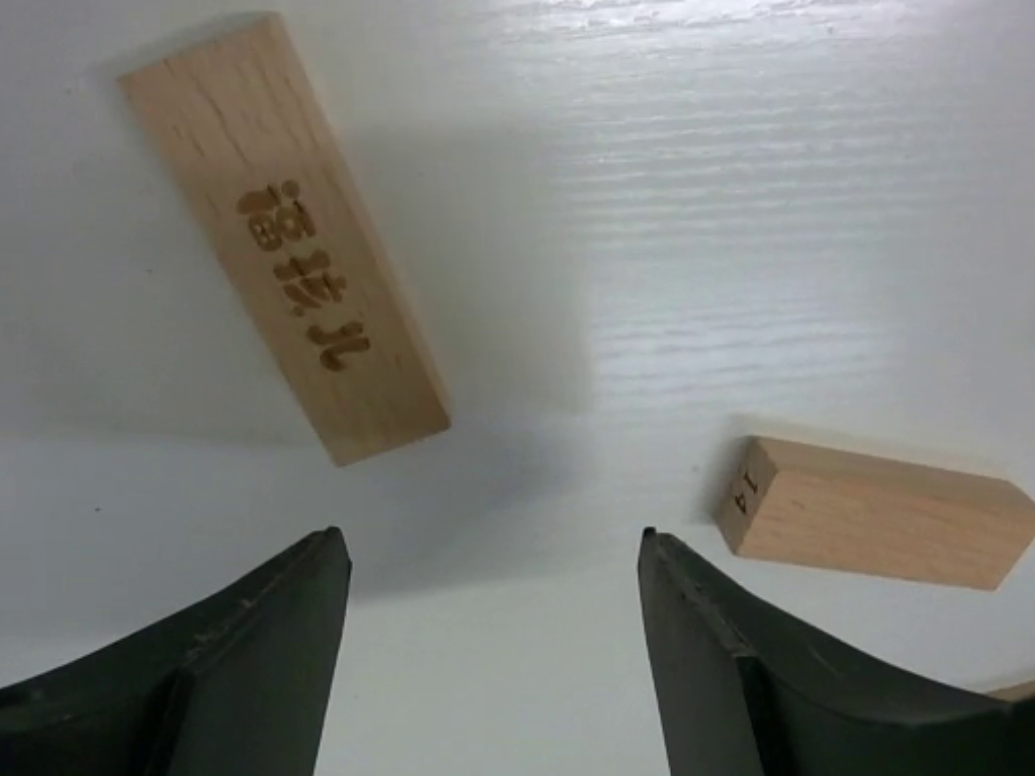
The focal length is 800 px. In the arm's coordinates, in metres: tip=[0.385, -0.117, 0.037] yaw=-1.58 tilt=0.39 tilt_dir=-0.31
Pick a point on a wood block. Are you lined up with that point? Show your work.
Wood block: pixel (225, 108)
Where the gripper would land: (476, 465)
Error right in the picture ≈ -0.038 m
Error up in the picture ≈ 0.076 m
Picture right, in the arm's axes = (cos(yaw), sin(yaw)) = (cos(-1.58), sin(-1.58)) = (-0.009, -1.000)
Picture up, in the arm's axes = (-sin(yaw), cos(yaw)) = (1.000, -0.009)
Move = error right × picture right + error up × picture up = -0.038 × (-0.009, -1.000) + 0.076 × (1.000, -0.009) = (0.076, 0.037) m
New position = tip + move = (0.385, -0.117) + (0.076, 0.037) = (0.461, -0.080) m
Length of the move = √(0.076² + 0.037²) = 0.085 m
Lined up (within 0.02 m)? 0.085 ≥ 0.02, so no
